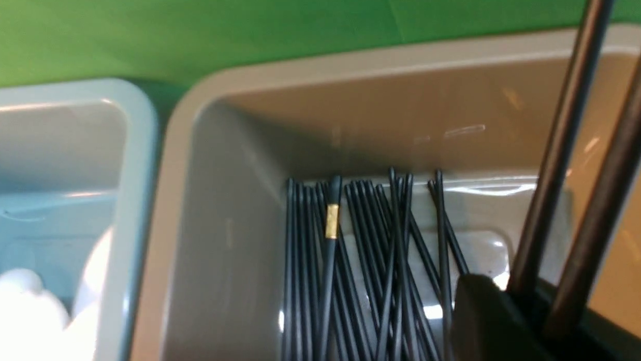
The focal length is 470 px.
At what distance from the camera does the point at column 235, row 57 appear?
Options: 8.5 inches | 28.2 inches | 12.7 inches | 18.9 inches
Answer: 8.5 inches
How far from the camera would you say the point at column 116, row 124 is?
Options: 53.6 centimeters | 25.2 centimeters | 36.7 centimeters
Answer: 25.2 centimeters
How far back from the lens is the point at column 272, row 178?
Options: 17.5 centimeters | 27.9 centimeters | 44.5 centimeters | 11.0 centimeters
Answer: 27.9 centimeters
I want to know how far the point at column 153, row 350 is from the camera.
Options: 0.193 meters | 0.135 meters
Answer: 0.193 meters
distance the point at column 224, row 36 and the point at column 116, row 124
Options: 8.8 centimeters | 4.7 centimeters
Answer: 8.8 centimeters
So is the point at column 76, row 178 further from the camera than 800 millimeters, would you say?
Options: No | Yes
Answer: No
